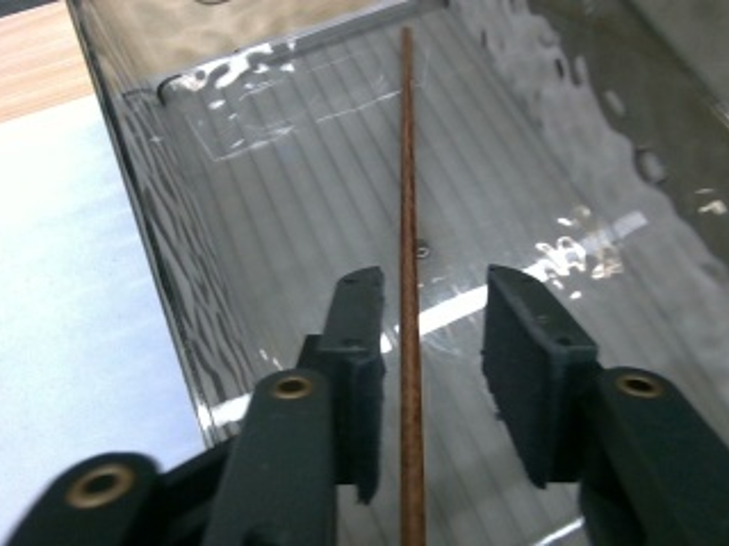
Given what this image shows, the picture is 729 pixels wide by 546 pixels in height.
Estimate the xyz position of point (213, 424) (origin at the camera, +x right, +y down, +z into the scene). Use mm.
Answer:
(-28, 28, 93)

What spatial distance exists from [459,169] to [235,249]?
99 millimetres

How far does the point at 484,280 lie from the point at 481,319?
16 mm

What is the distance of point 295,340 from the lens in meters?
0.187

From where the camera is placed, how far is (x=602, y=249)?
193 mm

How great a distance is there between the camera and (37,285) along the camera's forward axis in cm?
20.3

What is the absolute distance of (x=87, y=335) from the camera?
19.4 centimetres

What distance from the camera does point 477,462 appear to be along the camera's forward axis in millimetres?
167

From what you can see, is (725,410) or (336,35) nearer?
(725,410)

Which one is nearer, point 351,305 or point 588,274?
point 351,305

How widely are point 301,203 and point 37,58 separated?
0.179m

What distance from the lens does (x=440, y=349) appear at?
0.182 m

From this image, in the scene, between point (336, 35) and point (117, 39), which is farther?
point (336, 35)

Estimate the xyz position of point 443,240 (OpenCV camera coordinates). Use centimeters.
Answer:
(3.2, -1.3, 19.8)

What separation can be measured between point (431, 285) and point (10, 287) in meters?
0.168

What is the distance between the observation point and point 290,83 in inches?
9.19

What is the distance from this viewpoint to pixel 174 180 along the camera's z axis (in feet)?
0.615

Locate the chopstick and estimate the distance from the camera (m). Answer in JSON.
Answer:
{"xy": [406, 171], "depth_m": 0.208}
